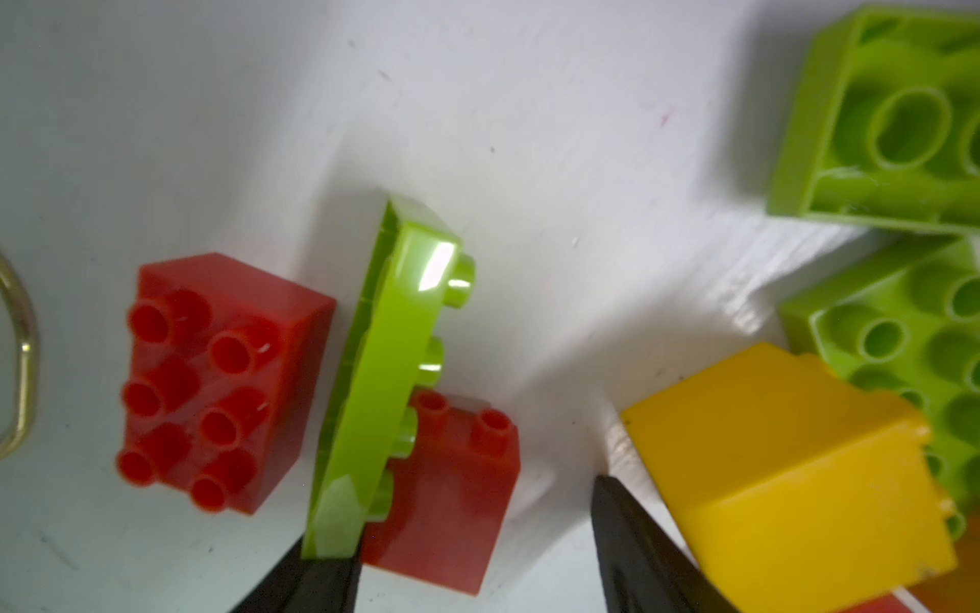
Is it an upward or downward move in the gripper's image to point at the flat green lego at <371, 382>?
up
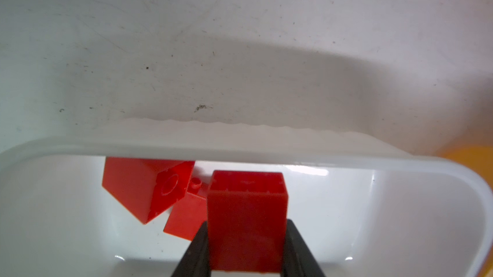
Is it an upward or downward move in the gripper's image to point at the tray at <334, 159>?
up
